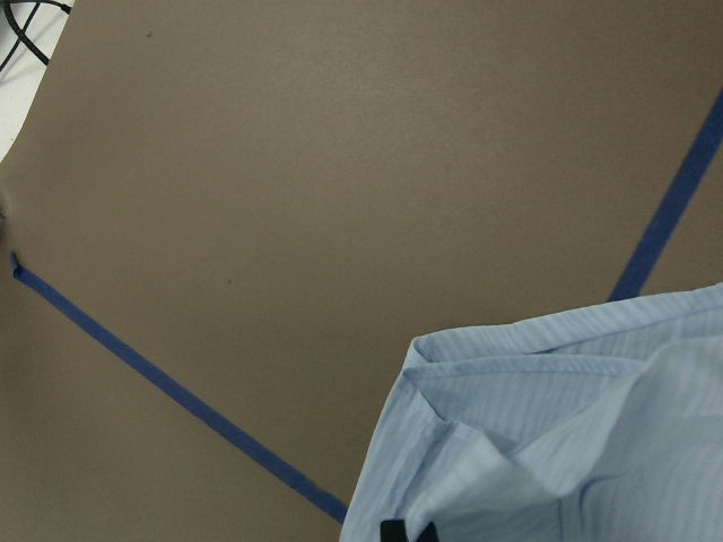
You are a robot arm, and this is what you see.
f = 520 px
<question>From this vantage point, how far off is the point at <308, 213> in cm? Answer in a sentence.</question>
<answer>It's about 28.4 cm away.</answer>
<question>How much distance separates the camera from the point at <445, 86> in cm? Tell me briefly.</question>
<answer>About 25.9 cm from the camera.</answer>
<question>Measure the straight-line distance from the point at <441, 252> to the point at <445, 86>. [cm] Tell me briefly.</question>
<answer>Around 8.3 cm, point to point.</answer>
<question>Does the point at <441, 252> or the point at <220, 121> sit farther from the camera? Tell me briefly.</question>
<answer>The point at <220, 121>, by depth.</answer>
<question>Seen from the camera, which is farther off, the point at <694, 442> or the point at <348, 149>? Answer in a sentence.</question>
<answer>It would be the point at <348, 149>.</answer>
